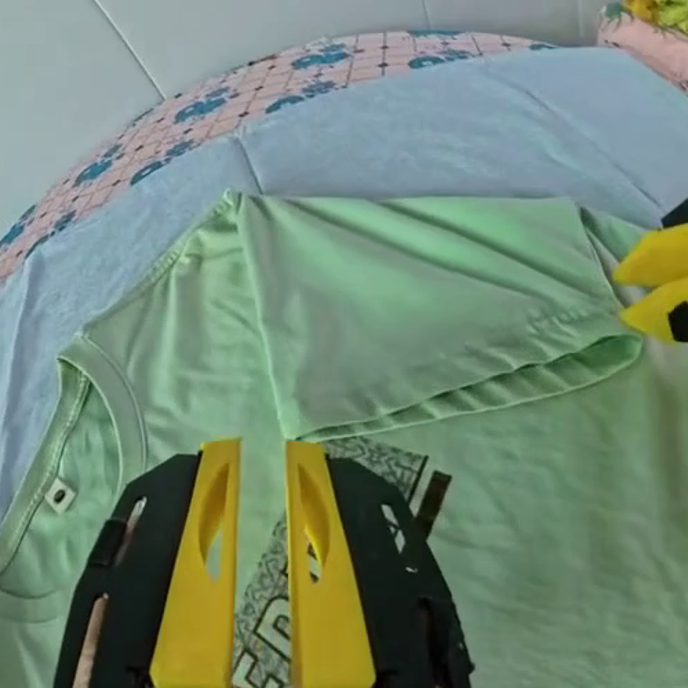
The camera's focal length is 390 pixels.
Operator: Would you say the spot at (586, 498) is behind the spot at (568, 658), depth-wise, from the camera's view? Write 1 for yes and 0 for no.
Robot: 1
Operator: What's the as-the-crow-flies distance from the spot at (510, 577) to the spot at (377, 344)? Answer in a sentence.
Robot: Taking depth into account, the spot at (510, 577) and the spot at (377, 344) are 13.0 cm apart.
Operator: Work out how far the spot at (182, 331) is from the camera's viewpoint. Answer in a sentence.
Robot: The camera is separated from the spot at (182, 331) by 24.6 cm.
